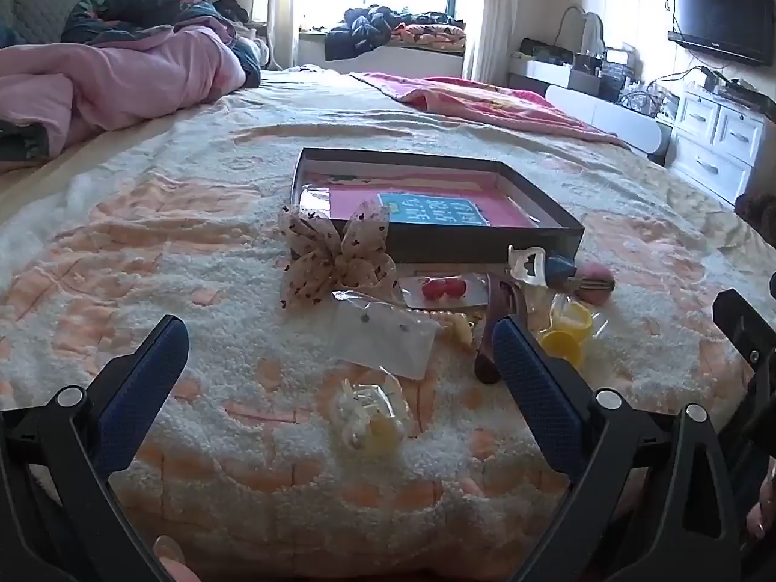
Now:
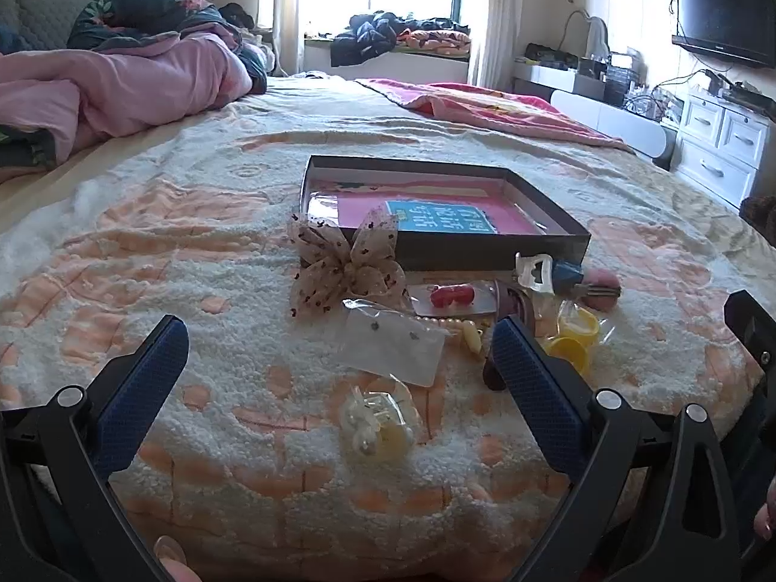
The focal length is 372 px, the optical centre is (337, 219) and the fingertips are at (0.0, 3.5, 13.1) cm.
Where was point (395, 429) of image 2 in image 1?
[385, 422]
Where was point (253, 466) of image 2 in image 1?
[242, 459]
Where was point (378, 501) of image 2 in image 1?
[370, 496]
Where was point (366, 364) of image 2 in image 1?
[357, 356]
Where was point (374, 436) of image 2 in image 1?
[364, 429]
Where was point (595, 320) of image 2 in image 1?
[588, 313]
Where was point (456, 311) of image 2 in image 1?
[447, 304]
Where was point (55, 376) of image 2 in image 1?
[47, 370]
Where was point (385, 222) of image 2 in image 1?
[376, 214]
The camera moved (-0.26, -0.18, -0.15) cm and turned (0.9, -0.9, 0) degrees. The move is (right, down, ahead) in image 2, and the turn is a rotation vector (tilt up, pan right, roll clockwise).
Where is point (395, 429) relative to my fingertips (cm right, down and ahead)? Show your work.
Match in image 1: (385, 422)
Lens distortion: too large to triangulate
Depth by eye ≈ 16.2 cm
Right of the camera ≈ 2.9 cm
Down from the camera ≈ 10.5 cm
Offset = (right, down, depth) - fingertips = (2.9, 10.5, 16.2) - (0.0, 3.5, 13.1) = (2.9, 7.0, 3.1) cm
Between the fingers? no
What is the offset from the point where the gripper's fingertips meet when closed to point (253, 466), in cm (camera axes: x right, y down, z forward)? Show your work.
Match in image 1: (242, 459)
Lens distortion: too large to triangulate
Depth by eye ≈ 15.7 cm
Right of the camera ≈ -4.3 cm
Down from the camera ≈ 12.8 cm
Offset = (right, down, depth) - fingertips = (-4.3, 12.8, 15.7) - (0.0, 3.5, 13.1) = (-4.3, 9.3, 2.6) cm
Between the fingers? no
